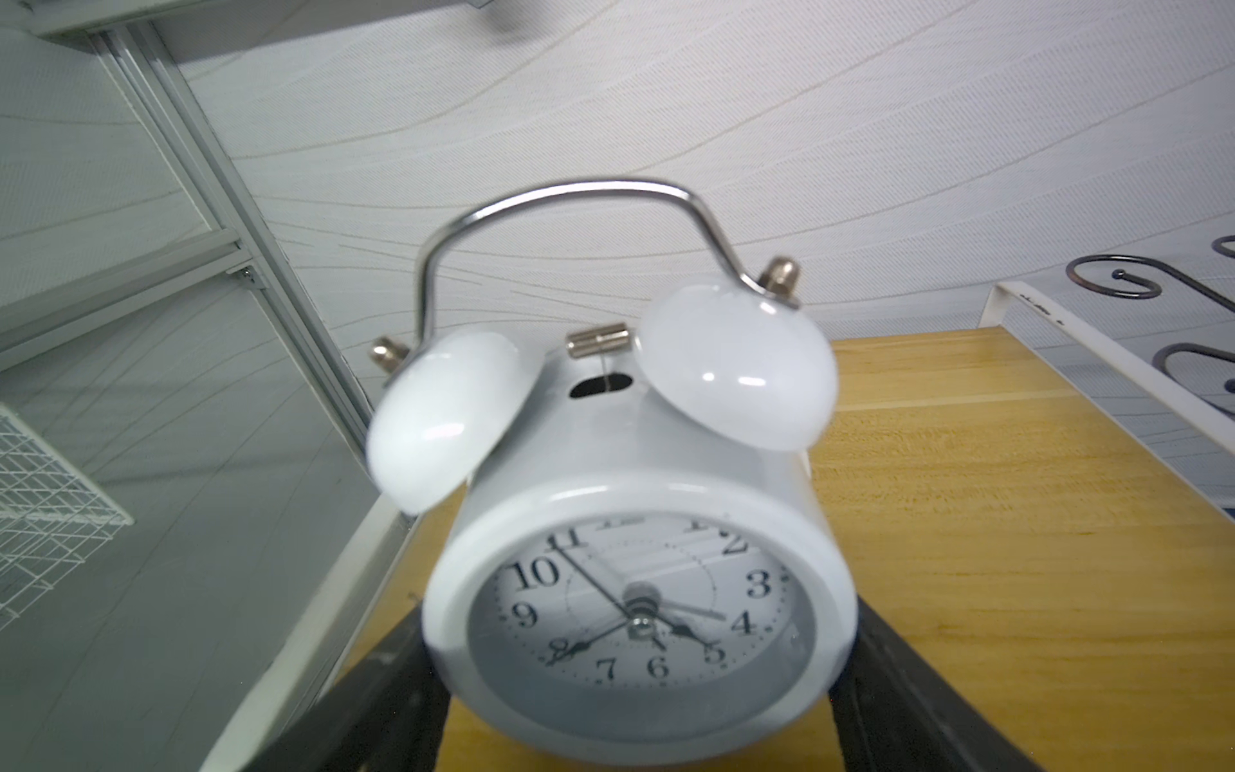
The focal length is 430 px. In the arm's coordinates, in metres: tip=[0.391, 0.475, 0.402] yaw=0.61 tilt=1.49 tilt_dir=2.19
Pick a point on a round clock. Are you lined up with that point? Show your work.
Round clock: pixel (640, 599)
Going straight down, the gripper lands at: (635, 623)
Error right in the picture ≈ 0.003 m
Error up in the picture ≈ -0.005 m, after correcting for the viewing angle (in raw pixels, the point is above the landing spot)
Picture right, in the arm's axes = (cos(yaw), sin(yaw)) = (cos(0.61), sin(0.61)) = (0.820, 0.573)
Picture up, in the arm's axes = (-sin(yaw), cos(yaw)) = (-0.573, 0.820)
Move = error right × picture right + error up × picture up = 0.003 × (0.820, 0.573) + (-0.005) × (-0.573, 0.820) = (0.005, -0.002) m
New position = tip + move = (0.391, 0.475) + (0.005, -0.002) = (0.396, 0.473) m
Length of the move = √(0.005² + (-0.002)²) = 0.005 m
Lined up (within 0.02 m)? 0.005 < 0.02, so yes
